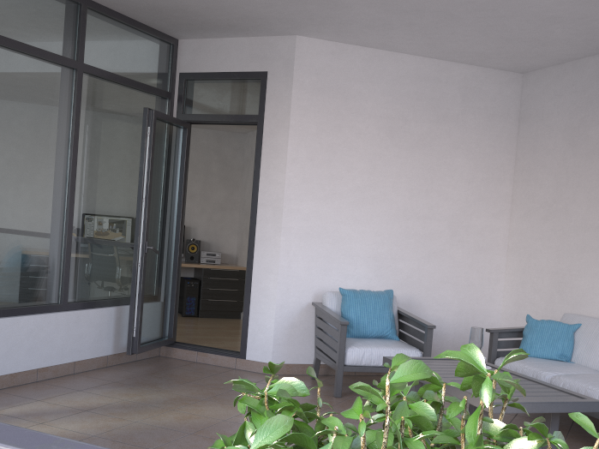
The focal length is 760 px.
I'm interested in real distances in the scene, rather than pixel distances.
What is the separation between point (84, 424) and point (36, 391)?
917 millimetres

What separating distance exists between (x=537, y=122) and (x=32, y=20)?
4.40 meters

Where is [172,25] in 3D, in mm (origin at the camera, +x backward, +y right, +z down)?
(-6482, -1070, -1678)

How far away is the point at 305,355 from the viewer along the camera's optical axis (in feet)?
21.6

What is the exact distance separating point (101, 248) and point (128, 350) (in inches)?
33.8

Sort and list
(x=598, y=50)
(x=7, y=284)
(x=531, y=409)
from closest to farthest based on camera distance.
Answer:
(x=531, y=409) → (x=7, y=284) → (x=598, y=50)

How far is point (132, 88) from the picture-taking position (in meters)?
6.46

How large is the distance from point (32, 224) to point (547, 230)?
170 inches

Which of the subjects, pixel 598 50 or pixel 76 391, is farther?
pixel 598 50

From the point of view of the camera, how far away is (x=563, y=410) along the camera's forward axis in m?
4.01

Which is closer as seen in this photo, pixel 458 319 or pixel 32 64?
pixel 32 64

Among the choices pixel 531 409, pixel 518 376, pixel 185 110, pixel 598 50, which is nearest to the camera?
pixel 531 409

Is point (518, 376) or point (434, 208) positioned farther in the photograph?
point (434, 208)

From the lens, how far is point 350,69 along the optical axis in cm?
666

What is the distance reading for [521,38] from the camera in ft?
19.9

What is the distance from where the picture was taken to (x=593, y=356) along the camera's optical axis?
18.6 ft

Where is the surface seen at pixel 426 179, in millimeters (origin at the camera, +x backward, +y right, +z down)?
(-6952, 1156, -408)

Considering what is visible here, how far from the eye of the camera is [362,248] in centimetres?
675

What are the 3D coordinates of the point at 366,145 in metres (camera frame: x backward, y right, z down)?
(-6.74, 0.59, -0.70)

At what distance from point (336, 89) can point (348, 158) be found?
60 cm

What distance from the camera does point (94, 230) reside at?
20.1 feet

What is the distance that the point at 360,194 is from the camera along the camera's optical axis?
673 centimetres

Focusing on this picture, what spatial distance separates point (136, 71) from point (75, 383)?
2.65 meters
